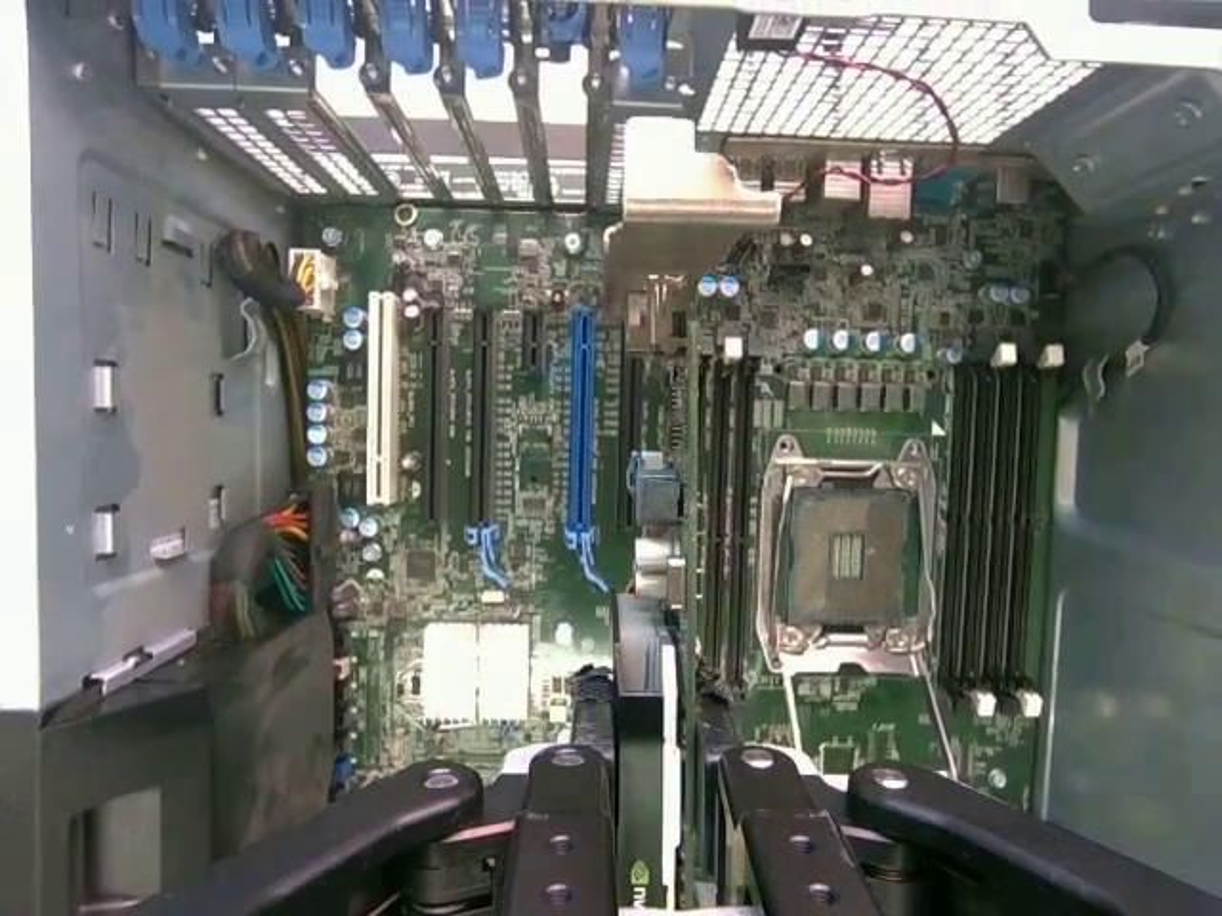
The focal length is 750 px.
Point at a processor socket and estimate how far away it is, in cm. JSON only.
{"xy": [846, 525], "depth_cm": 32.2}
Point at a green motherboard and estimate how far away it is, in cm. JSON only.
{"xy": [837, 329], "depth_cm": 32.0}
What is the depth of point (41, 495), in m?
0.173
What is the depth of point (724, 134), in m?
0.277
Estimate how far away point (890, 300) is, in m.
0.320
